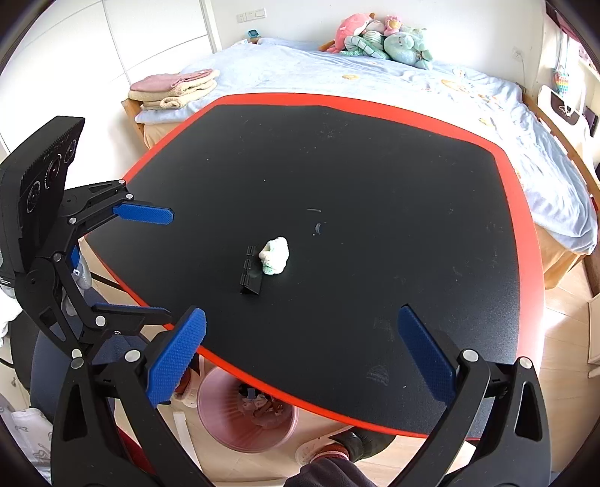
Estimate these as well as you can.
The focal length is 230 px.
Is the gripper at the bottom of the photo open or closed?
It's wide open.

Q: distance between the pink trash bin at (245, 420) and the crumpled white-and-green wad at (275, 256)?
524 mm.

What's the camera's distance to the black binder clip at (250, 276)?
203 mm.

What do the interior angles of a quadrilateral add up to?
They add up to 360 degrees.

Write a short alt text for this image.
Robot gripper over a black, red-edged table in a bedroom.

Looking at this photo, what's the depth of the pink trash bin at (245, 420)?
454 mm.

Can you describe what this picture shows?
A robot gripper with blue pads reaches over a black table with a red edge, where a small black object and a crumpled white wad lie, with a bed and plush toys behind and a pink bin below.

